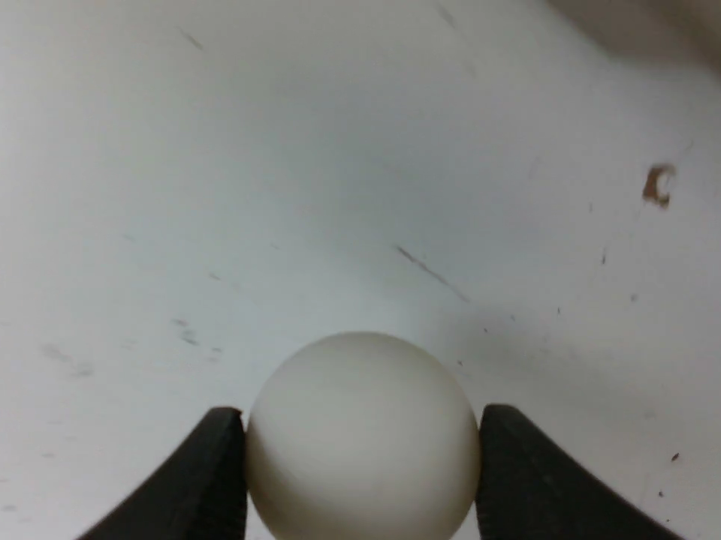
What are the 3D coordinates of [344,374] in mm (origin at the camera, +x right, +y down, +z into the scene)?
(-3, 17, 107)

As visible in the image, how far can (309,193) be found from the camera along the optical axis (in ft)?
0.538

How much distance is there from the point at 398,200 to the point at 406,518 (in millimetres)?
87

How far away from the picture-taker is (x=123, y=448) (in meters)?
0.168

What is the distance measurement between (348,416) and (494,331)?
85 millimetres

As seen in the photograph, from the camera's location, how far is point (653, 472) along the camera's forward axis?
0.633ft

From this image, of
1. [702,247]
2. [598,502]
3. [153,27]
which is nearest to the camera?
[598,502]

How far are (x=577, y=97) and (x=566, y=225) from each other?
0.031 m

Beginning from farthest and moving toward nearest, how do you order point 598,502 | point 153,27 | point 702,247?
point 702,247
point 153,27
point 598,502

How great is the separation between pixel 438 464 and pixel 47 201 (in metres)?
0.108

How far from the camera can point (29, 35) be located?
5.78 inches

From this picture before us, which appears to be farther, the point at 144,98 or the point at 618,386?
the point at 618,386

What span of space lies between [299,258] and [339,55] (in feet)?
0.159

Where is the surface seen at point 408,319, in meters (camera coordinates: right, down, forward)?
(0.012, 0.013, 0.174)

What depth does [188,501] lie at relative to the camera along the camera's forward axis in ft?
0.273

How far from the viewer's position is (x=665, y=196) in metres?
0.179

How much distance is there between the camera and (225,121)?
0.516 feet

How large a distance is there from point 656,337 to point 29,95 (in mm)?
167

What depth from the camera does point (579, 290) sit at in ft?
0.591

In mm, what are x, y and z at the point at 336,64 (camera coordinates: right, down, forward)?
(-6, -48, 159)

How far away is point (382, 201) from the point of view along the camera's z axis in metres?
0.167

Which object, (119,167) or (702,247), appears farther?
(702,247)
